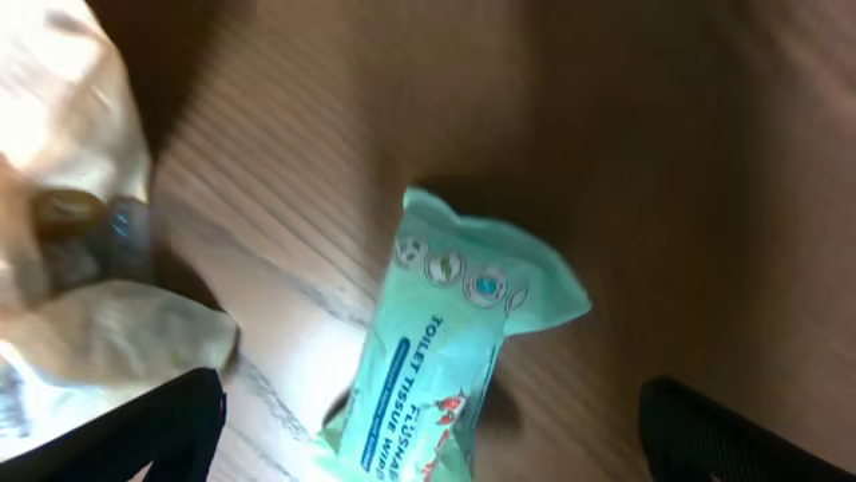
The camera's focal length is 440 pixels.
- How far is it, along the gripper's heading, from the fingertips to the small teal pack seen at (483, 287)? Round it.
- Along the tool axis, the small teal pack seen at (483, 287) sits beyond the tool tip by 0.05 meters.
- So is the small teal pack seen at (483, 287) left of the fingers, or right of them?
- Compared with the jaws, the small teal pack seen at (483, 287) is off to the right.
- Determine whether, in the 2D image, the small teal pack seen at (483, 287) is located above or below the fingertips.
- In the 2D image, the small teal pack seen at (483, 287) is above the fingertips.
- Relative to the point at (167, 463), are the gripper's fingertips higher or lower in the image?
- In the image, the gripper's fingertips appear higher than the point at (167, 463).
